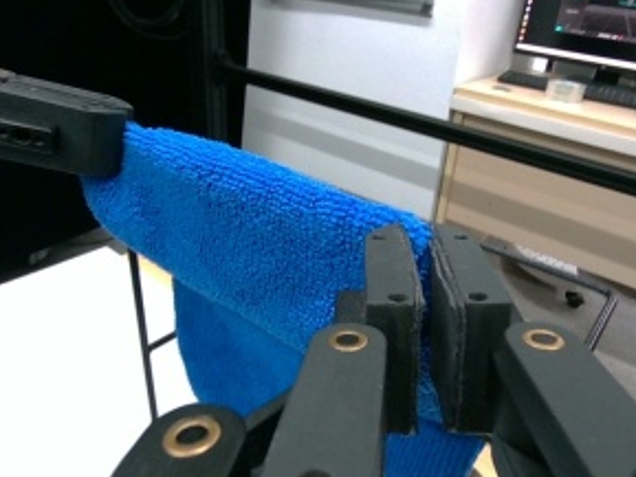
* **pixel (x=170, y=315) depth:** 59 centimeters.
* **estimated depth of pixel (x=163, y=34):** 155 centimeters.
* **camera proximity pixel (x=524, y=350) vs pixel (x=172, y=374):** Pixel (x=524, y=350).
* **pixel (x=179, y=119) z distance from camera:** 171 centimeters.
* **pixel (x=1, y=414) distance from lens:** 46 centimeters.
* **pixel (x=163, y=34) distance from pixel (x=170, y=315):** 125 centimeters.
